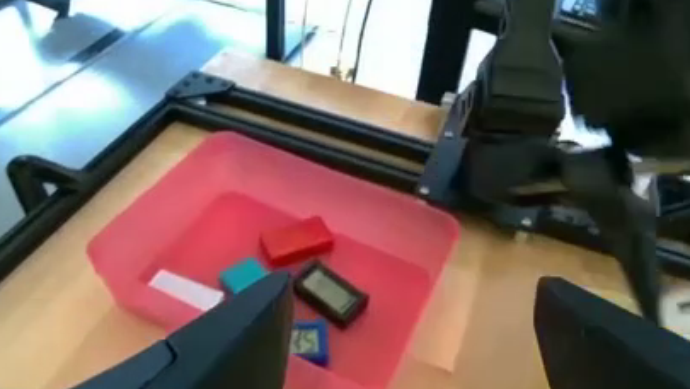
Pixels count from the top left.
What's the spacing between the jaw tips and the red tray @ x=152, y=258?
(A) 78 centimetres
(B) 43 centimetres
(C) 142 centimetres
(B)

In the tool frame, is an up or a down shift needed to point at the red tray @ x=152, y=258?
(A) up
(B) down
(B)

